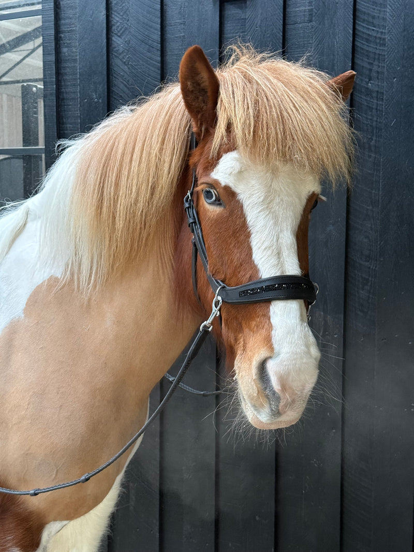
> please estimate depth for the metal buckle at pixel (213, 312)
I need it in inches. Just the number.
33
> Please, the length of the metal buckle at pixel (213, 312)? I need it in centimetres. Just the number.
7
